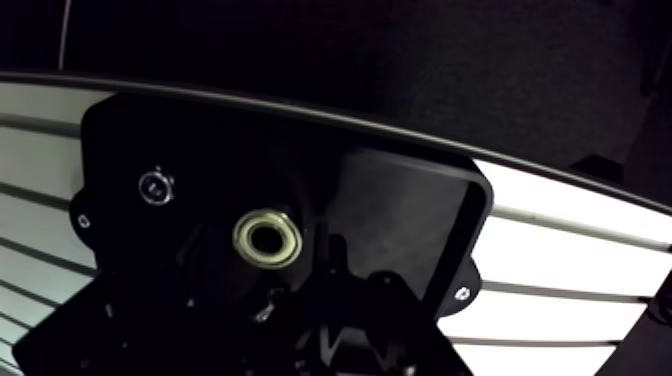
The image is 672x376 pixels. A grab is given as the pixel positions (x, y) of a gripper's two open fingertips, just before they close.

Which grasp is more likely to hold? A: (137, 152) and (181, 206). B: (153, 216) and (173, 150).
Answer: B

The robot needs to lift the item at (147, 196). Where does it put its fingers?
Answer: [[142, 207], [178, 158]]

